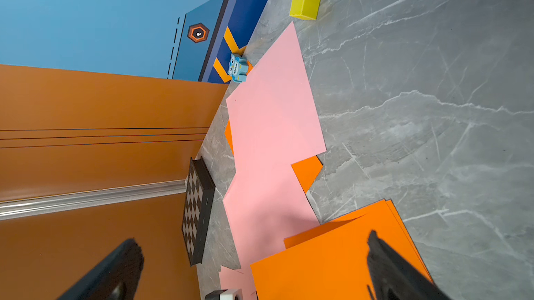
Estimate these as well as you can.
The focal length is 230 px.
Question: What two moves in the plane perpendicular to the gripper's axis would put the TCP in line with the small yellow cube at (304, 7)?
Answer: 0.070 m to the right / 0.074 m up

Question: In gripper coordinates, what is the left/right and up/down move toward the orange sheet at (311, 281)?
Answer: 0.075 m to the right / 0.222 m down

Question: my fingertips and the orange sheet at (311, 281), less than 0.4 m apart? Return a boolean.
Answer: true

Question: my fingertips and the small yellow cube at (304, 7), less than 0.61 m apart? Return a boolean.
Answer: true

